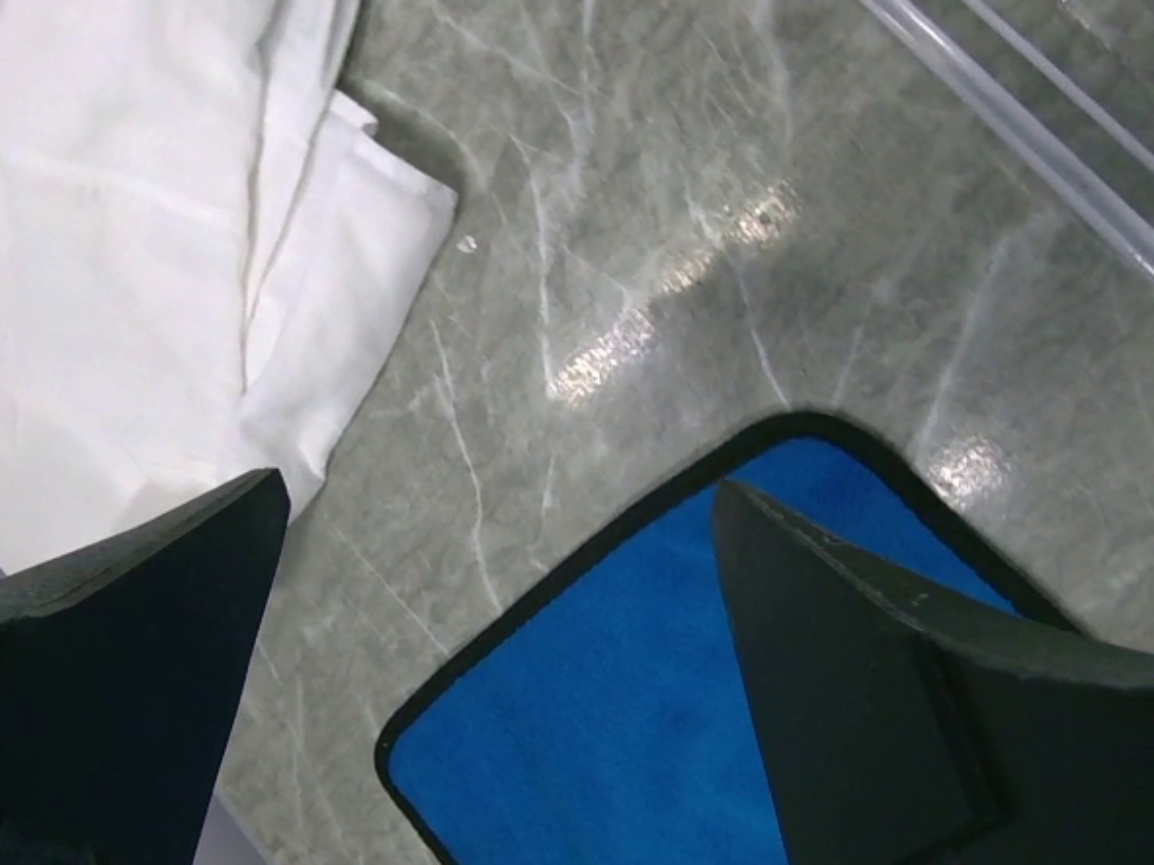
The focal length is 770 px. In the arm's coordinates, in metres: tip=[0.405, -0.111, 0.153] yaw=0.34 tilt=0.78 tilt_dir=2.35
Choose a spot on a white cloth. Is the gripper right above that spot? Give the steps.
White cloth: at (170, 248)
Where the gripper would land: (663, 384)
Gap right in the picture ≈ -0.206 m
Gap up in the picture ≈ 0.046 m
Picture right, in the arm's axes = (cos(yaw), sin(yaw)) = (cos(0.34), sin(0.34)) = (0.943, 0.333)
Picture up, in the arm's axes = (-sin(yaw), cos(yaw)) = (-0.333, 0.943)
Move = gap right · picture right + gap up · picture up = -0.206 · (0.943, 0.333) + 0.046 · (-0.333, 0.943) = (-0.210, -0.025) m
Goal = tip + move = (0.405, -0.111) + (-0.210, -0.025) = (0.195, -0.136) m
Length of the move = √((-0.210)² + (-0.025)²) = 0.211 m
Lined up (within 0.02 m)? 0.211 ≥ 0.02, so no
